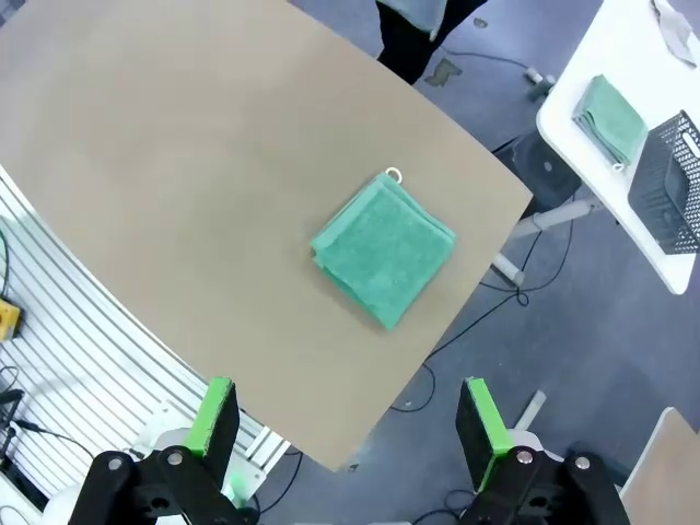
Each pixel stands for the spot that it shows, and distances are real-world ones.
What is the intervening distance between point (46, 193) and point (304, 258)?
1.560ft

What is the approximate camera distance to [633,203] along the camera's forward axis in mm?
717

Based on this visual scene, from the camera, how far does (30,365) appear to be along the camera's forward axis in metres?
0.614

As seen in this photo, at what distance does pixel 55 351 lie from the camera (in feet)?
2.064

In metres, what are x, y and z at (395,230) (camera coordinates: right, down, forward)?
(0.066, -0.061, 0.601)

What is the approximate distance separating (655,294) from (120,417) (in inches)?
96.79

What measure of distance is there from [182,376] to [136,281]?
220 millimetres

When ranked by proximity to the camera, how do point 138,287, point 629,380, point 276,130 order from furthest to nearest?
point 629,380 > point 276,130 > point 138,287

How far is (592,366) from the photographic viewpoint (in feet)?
5.444

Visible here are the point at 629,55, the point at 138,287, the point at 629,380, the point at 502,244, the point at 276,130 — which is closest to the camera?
the point at 138,287

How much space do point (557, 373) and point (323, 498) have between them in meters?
1.173

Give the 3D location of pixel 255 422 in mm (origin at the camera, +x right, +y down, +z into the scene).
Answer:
(-181, 285, 689)

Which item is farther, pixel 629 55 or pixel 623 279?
pixel 623 279

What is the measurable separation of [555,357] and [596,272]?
0.483 m

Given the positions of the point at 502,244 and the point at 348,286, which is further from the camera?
the point at 502,244

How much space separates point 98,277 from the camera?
538mm

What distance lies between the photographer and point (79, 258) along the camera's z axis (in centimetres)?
53.5

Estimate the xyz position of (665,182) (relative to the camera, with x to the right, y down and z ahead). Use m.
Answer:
(0.649, -0.182, 0.622)

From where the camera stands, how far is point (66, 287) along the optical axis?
0.646m

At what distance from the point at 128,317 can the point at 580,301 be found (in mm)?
1819

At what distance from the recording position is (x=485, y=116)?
66.05 inches

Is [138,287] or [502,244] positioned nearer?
[138,287]

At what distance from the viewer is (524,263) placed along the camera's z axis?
1638 mm
